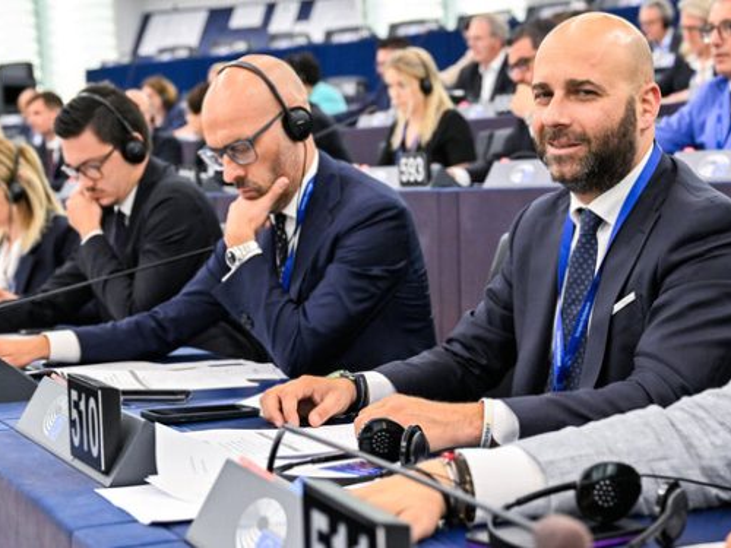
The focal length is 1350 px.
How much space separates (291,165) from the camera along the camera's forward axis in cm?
263

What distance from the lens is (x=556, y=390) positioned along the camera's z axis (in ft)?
6.35

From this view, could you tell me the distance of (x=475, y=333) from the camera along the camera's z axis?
2167 millimetres

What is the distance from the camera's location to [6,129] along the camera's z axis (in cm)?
1271

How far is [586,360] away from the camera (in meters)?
1.88

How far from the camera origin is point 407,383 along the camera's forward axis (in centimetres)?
205

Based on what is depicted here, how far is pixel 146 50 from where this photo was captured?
57.7 feet

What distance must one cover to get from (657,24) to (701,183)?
6782 mm

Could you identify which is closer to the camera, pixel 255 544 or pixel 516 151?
pixel 255 544

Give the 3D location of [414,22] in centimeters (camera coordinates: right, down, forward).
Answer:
(47, -239, 1281)

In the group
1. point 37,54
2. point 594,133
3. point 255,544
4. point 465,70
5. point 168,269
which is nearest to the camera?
point 255,544

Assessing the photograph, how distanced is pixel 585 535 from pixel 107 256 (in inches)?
101

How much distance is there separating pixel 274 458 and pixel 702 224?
76 centimetres

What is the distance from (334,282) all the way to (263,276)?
13cm

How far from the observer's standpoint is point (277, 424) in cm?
184

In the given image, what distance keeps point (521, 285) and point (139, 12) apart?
55.1 feet

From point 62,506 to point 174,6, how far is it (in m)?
17.2

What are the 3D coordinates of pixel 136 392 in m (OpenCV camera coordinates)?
(-0.37, 0.19, 2.19)

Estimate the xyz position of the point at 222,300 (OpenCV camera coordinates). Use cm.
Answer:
(-27, 5, 258)

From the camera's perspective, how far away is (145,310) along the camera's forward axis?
3.14m

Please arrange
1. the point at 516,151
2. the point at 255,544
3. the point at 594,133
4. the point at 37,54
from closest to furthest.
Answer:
the point at 255,544 → the point at 594,133 → the point at 516,151 → the point at 37,54

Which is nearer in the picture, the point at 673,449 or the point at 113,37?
the point at 673,449

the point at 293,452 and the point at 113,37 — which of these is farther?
the point at 113,37
